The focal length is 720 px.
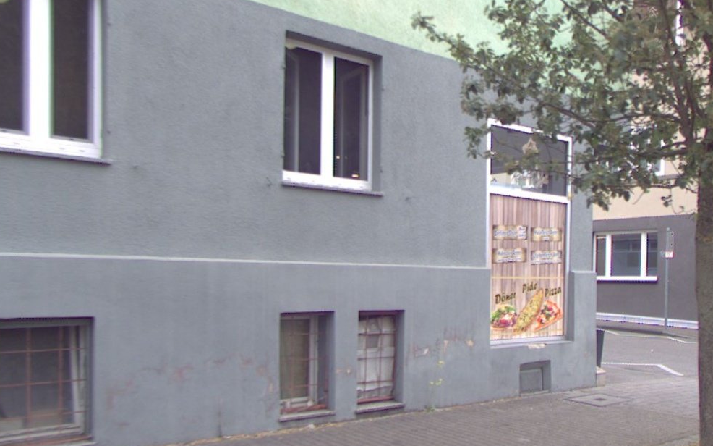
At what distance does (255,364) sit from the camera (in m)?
6.72

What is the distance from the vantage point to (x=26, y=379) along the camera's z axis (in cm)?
585

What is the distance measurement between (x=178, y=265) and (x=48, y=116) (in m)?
1.53

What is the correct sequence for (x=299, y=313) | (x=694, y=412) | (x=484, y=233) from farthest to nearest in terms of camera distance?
(x=484, y=233)
(x=694, y=412)
(x=299, y=313)

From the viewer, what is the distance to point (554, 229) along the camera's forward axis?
978 cm

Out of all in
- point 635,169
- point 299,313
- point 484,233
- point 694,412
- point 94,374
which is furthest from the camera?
point 484,233

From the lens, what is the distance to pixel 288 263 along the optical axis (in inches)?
276

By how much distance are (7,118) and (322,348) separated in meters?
3.53

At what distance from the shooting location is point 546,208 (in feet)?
31.9

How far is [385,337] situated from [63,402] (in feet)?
11.0

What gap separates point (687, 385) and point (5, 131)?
9166 mm

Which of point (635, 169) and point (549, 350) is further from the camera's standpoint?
point (549, 350)

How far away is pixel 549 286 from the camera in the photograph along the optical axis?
9656mm

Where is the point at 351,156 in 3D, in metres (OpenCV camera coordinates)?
(-0.05, -0.72, 8.37)

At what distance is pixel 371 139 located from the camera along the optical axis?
8038mm

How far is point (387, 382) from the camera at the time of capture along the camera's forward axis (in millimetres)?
7857

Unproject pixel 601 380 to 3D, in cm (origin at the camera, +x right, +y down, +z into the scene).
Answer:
(356, 220, 1015)

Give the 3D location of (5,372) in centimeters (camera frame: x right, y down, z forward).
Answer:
(-280, 115, 577)

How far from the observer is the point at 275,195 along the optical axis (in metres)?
7.05

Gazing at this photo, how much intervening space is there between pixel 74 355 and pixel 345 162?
373 centimetres

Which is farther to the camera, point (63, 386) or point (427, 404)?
point (427, 404)

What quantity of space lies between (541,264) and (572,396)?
1731mm
